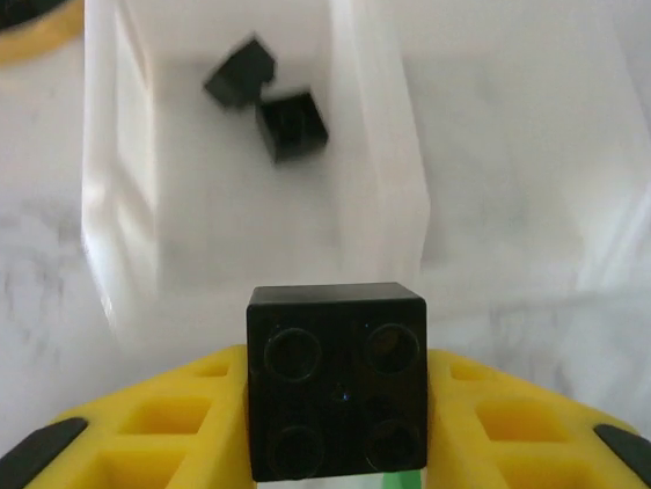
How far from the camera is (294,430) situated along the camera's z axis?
79 millimetres

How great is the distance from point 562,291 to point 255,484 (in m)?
0.208

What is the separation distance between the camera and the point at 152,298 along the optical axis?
0.192 m

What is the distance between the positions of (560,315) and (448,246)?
81mm

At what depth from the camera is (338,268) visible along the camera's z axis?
0.254 m

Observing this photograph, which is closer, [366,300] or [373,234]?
[366,300]

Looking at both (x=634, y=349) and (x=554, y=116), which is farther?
(x=634, y=349)

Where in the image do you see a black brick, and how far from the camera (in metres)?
(337, 380), 0.081 metres

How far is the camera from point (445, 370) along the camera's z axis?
81 mm

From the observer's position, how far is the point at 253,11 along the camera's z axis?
239 mm

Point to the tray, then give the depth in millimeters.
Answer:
(383, 201), 184 millimeters

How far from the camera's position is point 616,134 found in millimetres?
213

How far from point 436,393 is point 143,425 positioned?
0.047 m

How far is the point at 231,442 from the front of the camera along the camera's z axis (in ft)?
0.219

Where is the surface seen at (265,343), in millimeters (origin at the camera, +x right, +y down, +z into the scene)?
(-10, 17, 81)

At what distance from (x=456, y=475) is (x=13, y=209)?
25.3 cm

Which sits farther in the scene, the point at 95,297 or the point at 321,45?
the point at 321,45

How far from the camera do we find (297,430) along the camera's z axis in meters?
0.079

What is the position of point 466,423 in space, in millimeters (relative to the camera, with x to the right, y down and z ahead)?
(20, 25, 64)
